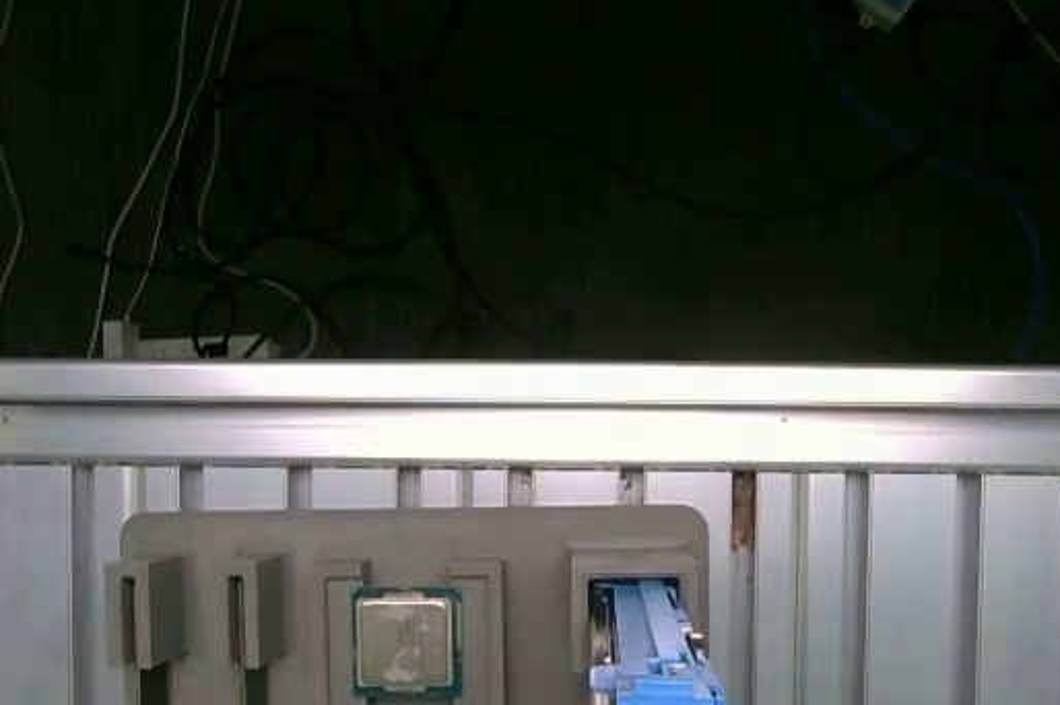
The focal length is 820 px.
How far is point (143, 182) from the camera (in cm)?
113.2
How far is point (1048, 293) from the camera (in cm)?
110.0
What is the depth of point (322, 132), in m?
1.116
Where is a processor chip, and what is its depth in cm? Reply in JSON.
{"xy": [405, 627], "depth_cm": 27.1}
